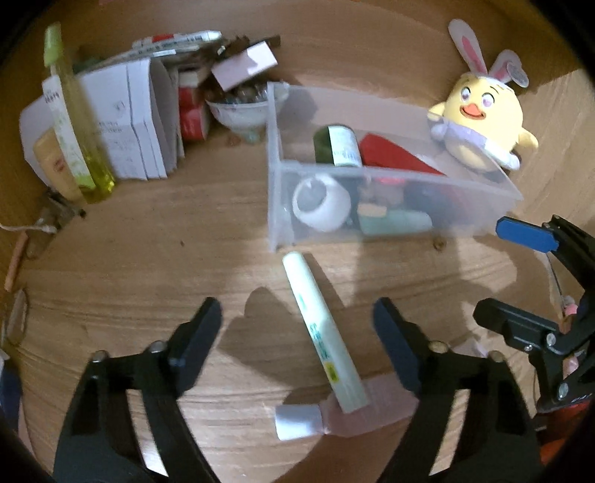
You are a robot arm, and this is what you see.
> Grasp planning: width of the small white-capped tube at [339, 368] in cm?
1.5
